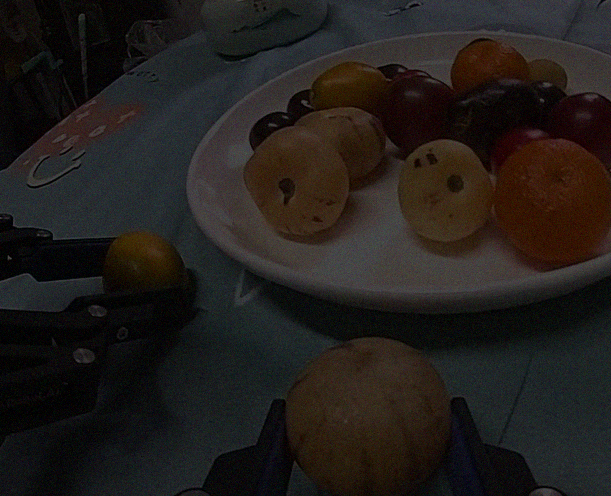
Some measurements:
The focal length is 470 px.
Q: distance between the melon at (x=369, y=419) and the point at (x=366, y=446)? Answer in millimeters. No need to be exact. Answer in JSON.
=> {"value_mm": 6}
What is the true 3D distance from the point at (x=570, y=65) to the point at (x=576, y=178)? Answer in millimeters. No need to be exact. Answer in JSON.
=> {"value_mm": 164}
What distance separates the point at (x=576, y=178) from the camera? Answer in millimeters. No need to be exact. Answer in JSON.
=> {"value_mm": 138}
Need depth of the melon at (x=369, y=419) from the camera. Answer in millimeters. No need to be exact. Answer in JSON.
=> {"value_mm": 97}
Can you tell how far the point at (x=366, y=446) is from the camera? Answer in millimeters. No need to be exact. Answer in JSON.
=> {"value_mm": 95}
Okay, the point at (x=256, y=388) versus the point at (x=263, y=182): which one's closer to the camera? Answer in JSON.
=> {"value": "point at (x=256, y=388)"}
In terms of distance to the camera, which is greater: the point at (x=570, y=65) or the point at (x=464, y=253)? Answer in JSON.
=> {"value": "point at (x=570, y=65)"}
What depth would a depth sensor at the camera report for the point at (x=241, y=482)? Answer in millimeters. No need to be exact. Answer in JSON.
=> {"value_mm": 83}
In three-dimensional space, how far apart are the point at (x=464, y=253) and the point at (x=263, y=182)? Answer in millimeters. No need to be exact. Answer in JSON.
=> {"value_mm": 87}
